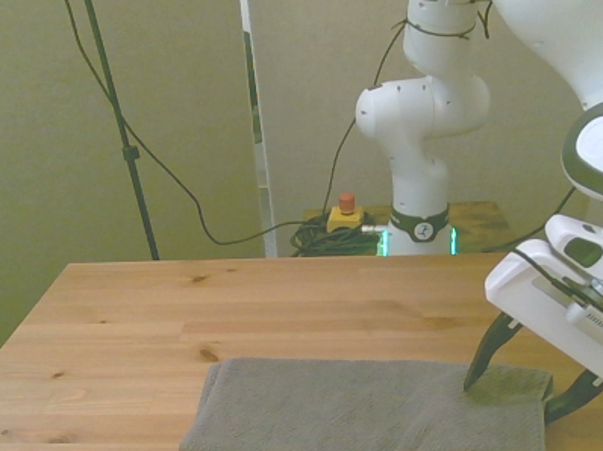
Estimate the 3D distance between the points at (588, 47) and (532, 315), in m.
0.319
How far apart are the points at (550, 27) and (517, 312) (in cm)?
32.0
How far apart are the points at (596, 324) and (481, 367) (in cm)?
12.0
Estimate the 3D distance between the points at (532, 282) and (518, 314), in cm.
3.5
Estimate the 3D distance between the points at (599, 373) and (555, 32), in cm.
37.2
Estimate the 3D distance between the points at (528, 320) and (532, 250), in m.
0.073
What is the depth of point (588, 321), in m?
0.576
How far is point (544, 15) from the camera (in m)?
0.639
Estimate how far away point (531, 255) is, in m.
0.556
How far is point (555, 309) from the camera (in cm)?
57.7
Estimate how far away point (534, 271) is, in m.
0.568
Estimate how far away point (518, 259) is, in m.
0.562
